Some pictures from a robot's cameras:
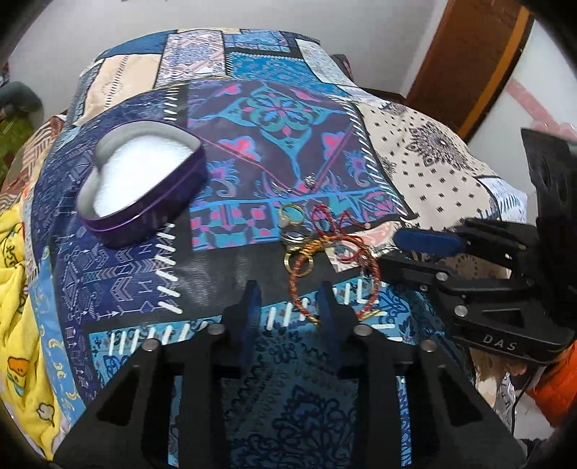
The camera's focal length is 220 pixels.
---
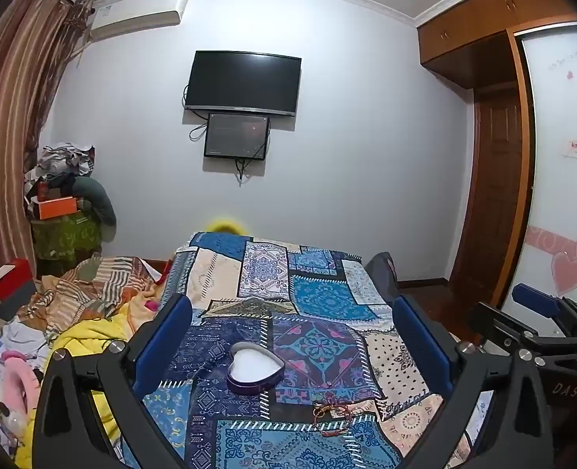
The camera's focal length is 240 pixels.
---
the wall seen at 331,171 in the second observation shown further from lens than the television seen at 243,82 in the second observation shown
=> yes
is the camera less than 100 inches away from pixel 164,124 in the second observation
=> yes
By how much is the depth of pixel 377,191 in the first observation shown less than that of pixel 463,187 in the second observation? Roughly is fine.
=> 64 inches
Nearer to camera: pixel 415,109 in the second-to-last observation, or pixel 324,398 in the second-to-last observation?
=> pixel 324,398 in the second-to-last observation
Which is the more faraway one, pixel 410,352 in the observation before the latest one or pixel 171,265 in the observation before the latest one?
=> pixel 171,265 in the observation before the latest one
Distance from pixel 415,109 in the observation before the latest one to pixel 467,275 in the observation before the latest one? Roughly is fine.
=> about 85 inches
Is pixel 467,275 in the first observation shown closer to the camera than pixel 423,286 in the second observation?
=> yes
